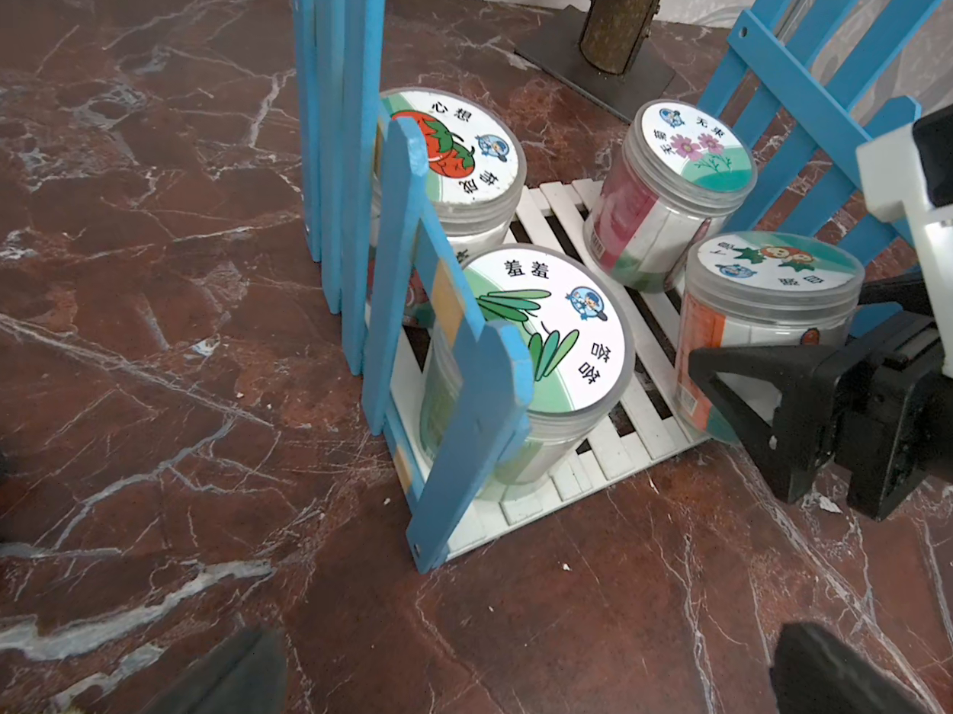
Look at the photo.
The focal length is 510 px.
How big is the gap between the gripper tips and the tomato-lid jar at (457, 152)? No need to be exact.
around 8 in
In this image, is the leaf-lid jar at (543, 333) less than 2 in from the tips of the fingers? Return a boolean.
false
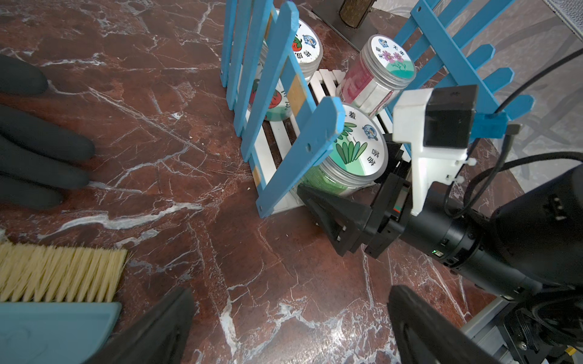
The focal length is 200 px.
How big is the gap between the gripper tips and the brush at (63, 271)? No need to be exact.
around 8 in
